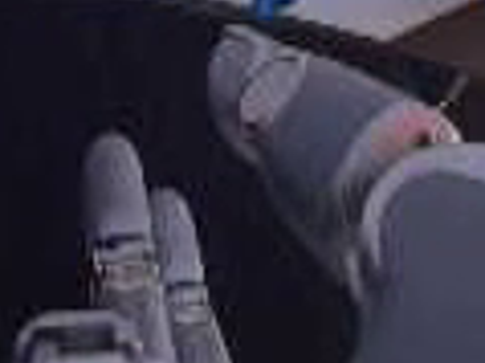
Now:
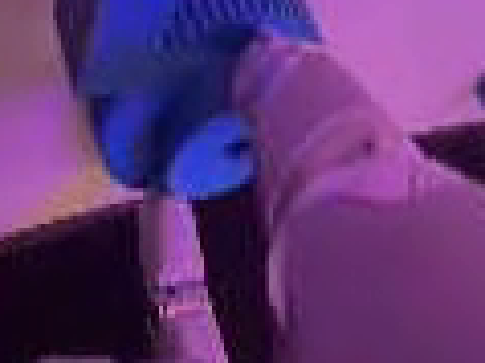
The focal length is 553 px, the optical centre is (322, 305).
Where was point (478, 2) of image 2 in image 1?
out of view
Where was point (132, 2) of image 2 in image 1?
moved
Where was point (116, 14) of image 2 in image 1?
moved
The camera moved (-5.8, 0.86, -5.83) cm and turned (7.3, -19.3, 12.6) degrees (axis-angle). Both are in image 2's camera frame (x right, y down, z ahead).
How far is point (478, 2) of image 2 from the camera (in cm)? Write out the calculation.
In image 1: out of view, so can't triangulate
Depth ≈ 17.5 cm
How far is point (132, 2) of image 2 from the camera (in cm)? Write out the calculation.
In image 1: it moved, so can't triangulate
Depth ≈ 6.6 cm
